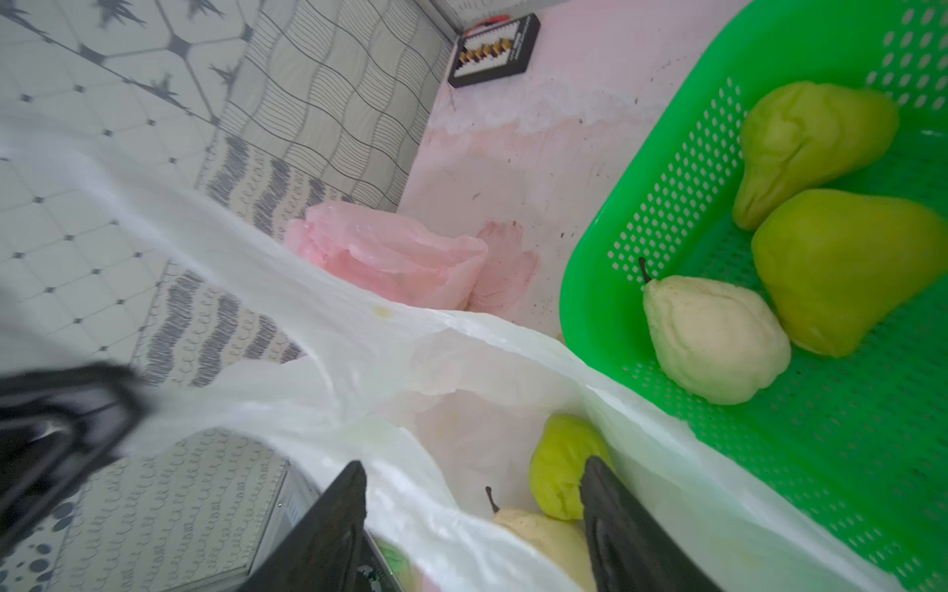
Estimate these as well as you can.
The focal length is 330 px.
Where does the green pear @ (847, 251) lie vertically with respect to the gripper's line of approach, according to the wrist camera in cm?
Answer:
2.9 up
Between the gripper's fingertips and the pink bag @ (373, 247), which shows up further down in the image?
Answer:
the gripper's fingertips
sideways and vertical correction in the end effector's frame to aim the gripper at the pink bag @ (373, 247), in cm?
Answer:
9.6 left / 2.2 down
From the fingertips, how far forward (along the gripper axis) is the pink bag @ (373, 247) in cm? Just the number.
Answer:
24.2
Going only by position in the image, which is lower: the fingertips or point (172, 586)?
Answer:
point (172, 586)
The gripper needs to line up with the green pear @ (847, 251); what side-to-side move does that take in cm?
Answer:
19.1 right
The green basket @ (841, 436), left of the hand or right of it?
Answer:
right
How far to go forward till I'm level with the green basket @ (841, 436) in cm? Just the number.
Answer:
8.1
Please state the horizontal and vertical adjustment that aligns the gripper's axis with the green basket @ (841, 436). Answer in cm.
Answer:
22.3 right / 7.6 down
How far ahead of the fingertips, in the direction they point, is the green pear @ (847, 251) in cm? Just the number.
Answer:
9.7
